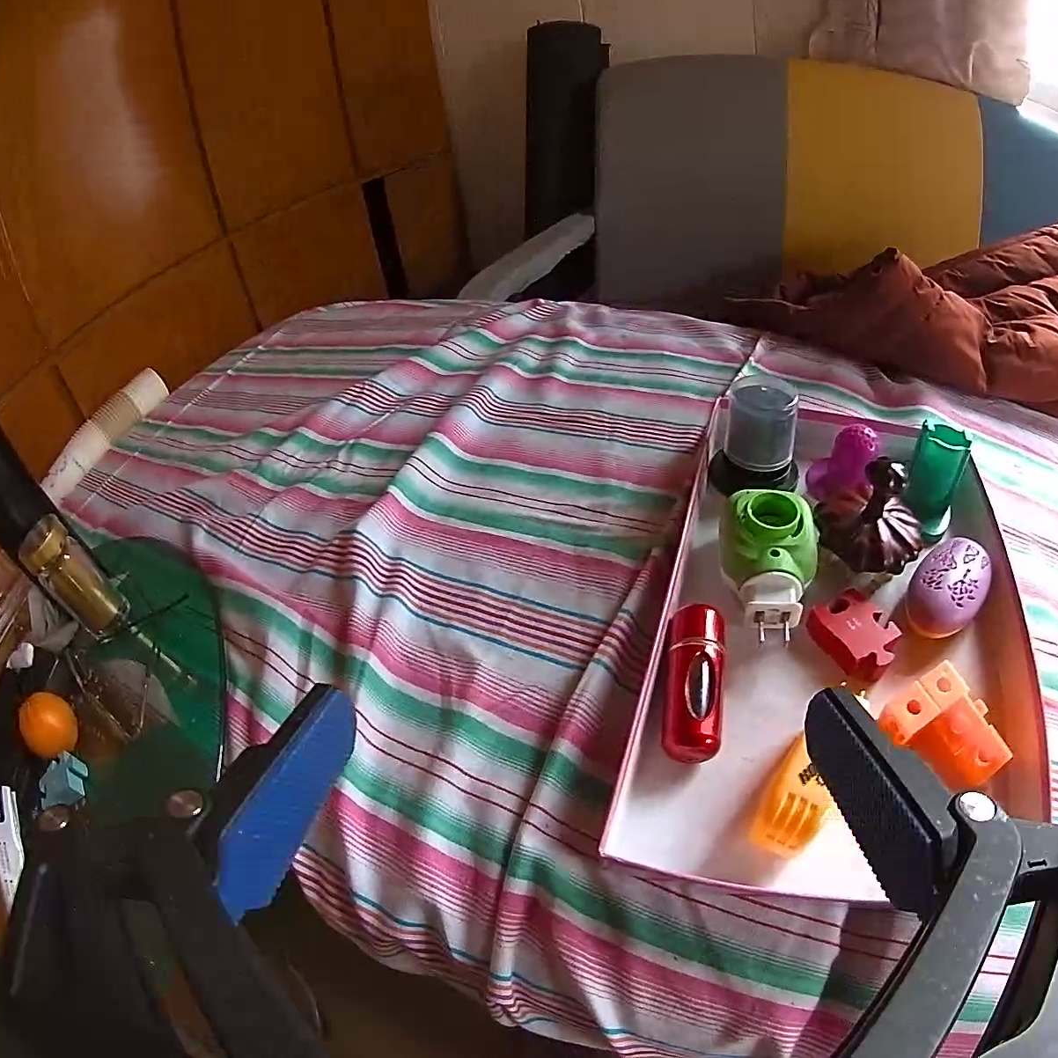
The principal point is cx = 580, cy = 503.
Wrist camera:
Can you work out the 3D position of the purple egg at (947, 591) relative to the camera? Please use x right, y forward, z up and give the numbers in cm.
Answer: (18.5, 22.5, -3.1)
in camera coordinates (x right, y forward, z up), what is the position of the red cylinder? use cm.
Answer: (4.8, 21.6, -6.7)
